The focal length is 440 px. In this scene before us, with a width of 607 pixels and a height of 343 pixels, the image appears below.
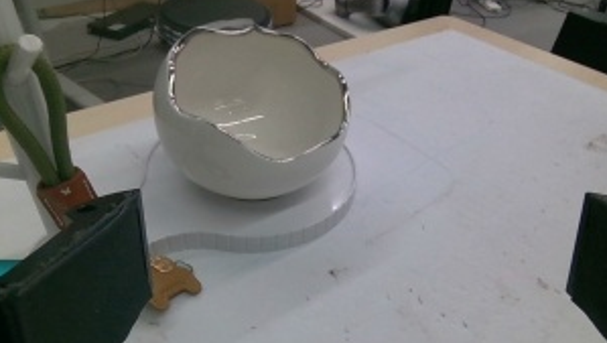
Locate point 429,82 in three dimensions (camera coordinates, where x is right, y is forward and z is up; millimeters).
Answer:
(156, 547, 111)

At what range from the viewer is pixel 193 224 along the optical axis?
0.304m

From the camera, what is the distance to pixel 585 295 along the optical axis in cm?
8.5

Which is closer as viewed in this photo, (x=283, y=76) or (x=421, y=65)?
(x=283, y=76)

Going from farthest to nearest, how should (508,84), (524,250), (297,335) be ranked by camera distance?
(508,84)
(524,250)
(297,335)

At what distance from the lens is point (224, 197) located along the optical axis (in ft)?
1.064

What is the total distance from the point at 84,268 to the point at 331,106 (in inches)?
10.80

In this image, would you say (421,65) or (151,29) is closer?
(421,65)

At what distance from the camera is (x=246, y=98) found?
35.1 centimetres

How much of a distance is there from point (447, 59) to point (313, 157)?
0.408m

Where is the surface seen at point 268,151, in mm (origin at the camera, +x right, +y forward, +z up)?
(-27, 344, 15)

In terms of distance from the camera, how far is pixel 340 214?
33.2 centimetres

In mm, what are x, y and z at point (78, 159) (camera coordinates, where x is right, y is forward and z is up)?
(-187, 369, 10)

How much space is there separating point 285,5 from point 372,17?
1.634 ft

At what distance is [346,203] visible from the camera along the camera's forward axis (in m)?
0.338

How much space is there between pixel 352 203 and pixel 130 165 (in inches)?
7.27

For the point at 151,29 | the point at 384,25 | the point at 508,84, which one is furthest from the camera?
the point at 384,25

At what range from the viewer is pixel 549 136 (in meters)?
0.464

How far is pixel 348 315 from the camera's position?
0.268 meters

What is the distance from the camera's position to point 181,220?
0.307 metres

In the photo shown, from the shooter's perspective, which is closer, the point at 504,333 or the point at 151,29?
the point at 504,333

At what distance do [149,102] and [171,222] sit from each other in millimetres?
211
